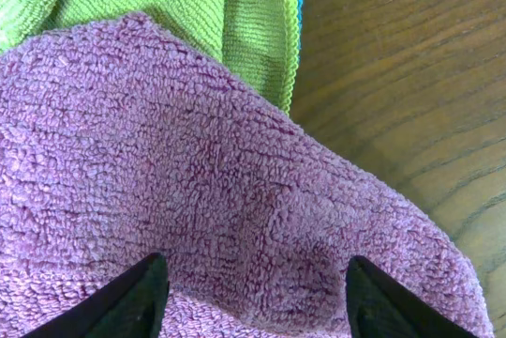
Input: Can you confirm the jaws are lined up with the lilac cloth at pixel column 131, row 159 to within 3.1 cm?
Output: nope
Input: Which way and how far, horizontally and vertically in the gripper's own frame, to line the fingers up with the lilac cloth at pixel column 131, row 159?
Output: 0.038 m to the left and 0.035 m up
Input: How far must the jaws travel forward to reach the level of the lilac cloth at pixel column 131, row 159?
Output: 0.014 m
